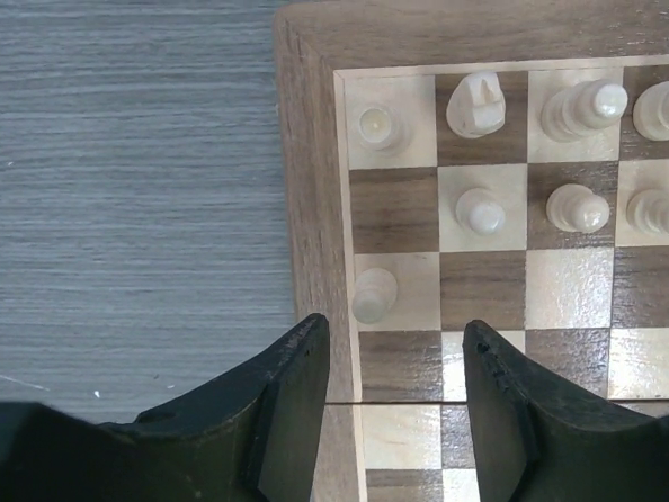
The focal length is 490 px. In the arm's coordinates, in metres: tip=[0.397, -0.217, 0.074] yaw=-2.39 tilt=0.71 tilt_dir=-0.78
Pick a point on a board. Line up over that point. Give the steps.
Board: pixel (666, 320)
Where the gripper would land: (397, 308)
Error right in the image ~ 0.096 m
Error up in the image ~ -0.003 m
Image right, in the arm's axes = (cos(yaw), sin(yaw)) = (cos(-2.39), sin(-2.39)) = (-0.731, -0.683)
Image up, in the arm's axes = (-sin(yaw), cos(yaw)) = (0.683, -0.731)
Move = error right * image right + error up * image up = 0.096 * (-0.731, -0.683) + (-0.003) * (0.683, -0.731) = (-0.072, -0.063) m
Goal = tip + move = (0.397, -0.217) + (-0.072, -0.063) = (0.325, -0.280) m
Length of the move = sqrt((-0.072)**2 + (-0.063)**2) = 0.096 m
Lined up to begin with (within 0.02 m)? 0.096 >= 0.02, so no
